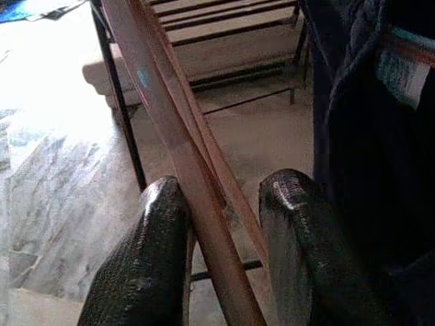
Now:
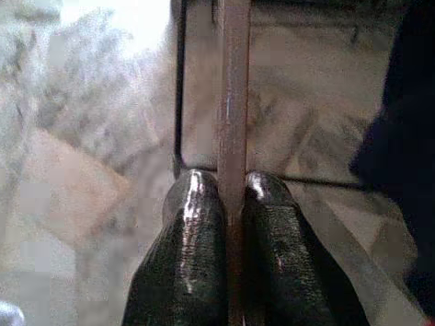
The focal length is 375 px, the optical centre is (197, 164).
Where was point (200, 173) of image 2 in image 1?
on the gripper
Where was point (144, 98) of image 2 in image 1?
[115, 220]
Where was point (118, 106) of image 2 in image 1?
[91, 236]
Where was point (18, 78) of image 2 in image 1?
out of view
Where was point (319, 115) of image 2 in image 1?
hidden
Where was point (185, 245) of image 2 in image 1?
on the gripper
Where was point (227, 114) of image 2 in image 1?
moved
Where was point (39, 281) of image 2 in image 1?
out of view
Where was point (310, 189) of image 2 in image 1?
hidden
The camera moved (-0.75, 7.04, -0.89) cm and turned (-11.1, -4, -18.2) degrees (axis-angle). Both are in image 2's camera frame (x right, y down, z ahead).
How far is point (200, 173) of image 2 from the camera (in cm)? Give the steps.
In image 1: it moves with the camera, so can't triangulate
Depth ≈ 9.0 cm
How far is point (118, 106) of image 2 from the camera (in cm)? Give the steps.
In image 1: (91, 236)
Lens distortion: small
With the camera's turn undone = (91, 236) rotated by (11.1, 4, 18.2) degrees = (114, 132)
Disparity in y = 132 - 106 = 26 px
Pixels from centre = 132 - 164 = -32 px
Depth = (focal length · move down - pixels from centre · move ahead) / disparity = (375 · 7.04 - (-32) · (-0.89)) / 26 = (2640 - 28.48) / 26 = 2611.52 / 26 = 100.4 cm
